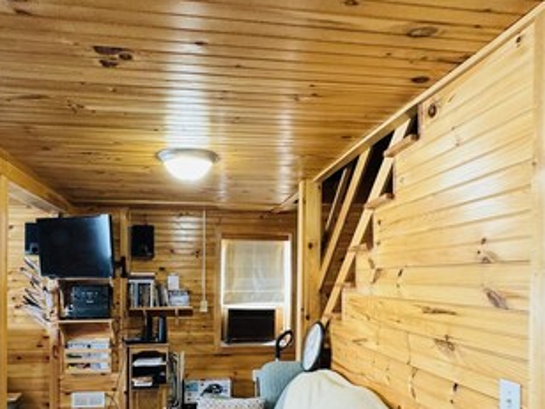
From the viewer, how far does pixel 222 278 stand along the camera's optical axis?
4.65 metres

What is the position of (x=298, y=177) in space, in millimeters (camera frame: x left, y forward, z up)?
(-196, 3330, 161)

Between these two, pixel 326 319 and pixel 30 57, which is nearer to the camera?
pixel 30 57

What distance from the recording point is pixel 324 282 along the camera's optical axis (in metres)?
3.11

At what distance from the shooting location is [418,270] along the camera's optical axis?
1.72 meters

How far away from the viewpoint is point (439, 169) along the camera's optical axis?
165cm

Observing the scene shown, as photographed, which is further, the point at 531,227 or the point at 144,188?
the point at 144,188

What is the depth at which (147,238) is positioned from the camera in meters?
4.48

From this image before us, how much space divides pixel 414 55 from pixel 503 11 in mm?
297

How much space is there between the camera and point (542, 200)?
1.10 meters

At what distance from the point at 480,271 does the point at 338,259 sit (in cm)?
211

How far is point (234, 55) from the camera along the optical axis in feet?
4.99

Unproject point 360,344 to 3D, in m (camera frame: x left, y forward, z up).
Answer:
(-0.48, 2.22, -0.79)

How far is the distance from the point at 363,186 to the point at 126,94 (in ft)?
5.73

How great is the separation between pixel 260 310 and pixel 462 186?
352 cm

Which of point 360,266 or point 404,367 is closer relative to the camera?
point 404,367

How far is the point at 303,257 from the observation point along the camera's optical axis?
122 inches

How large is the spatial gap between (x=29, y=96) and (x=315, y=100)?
3.89ft

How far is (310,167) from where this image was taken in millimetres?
3020

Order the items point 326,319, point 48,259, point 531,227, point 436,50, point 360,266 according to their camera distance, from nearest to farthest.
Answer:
point 531,227, point 436,50, point 360,266, point 326,319, point 48,259

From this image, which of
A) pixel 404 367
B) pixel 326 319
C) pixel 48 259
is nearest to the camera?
pixel 404 367

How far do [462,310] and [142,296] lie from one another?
3635 mm

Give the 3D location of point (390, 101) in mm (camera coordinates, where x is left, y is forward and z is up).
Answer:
(-499, 1908, 407)
